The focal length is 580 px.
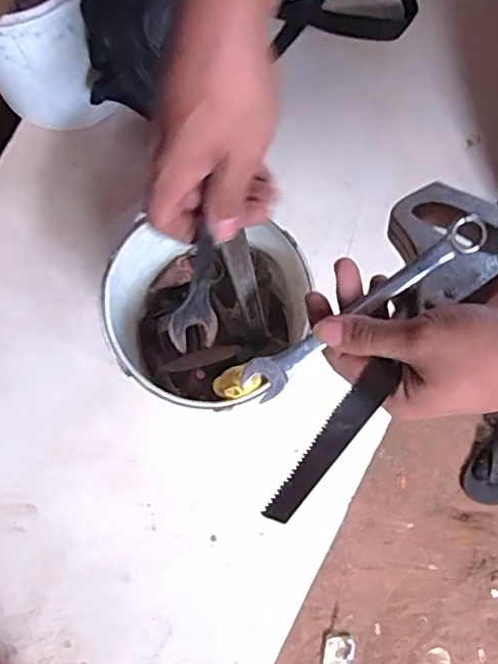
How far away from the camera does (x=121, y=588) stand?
615 mm

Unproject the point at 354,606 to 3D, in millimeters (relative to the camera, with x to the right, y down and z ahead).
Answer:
(212, 555, 1120)

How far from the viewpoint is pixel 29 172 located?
2.289 feet

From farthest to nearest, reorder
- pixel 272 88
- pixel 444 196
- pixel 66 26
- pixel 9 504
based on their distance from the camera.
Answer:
1. pixel 9 504
2. pixel 66 26
3. pixel 444 196
4. pixel 272 88

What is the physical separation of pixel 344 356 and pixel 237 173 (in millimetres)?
128

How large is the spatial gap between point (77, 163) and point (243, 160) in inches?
17.09

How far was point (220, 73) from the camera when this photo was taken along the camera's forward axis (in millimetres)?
309

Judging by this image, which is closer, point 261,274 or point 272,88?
point 272,88

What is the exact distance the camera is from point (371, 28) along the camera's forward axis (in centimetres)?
73.3

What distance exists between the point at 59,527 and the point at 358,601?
2.421 feet

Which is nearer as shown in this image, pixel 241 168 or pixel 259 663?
pixel 241 168

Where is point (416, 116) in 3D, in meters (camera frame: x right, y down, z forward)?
(0.205, -0.260, 0.734)

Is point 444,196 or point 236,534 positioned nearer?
point 444,196

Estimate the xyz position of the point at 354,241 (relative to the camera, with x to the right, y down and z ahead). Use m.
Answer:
(0.124, -0.106, 0.695)

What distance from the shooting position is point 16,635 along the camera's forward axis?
596 millimetres

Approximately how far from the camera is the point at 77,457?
639 mm

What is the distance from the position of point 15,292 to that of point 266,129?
454 mm

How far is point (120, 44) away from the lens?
0.587 meters

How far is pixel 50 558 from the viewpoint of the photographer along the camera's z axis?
614 millimetres

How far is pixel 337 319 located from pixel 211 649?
44.0 cm

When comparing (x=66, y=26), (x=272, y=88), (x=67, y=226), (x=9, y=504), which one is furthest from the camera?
(x=67, y=226)

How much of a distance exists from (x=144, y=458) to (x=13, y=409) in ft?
0.523

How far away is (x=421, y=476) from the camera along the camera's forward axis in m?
1.180
